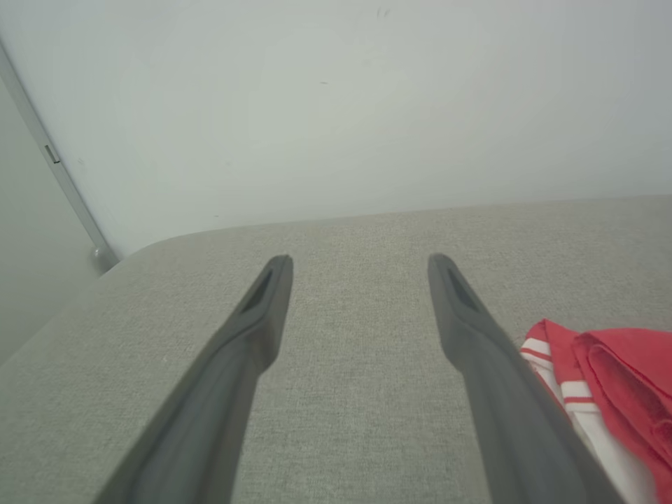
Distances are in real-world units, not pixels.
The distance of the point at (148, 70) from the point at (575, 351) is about 74.9 centimetres.
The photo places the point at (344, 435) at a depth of 20.9 centimetres.
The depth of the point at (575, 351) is 20.3 centimetres.
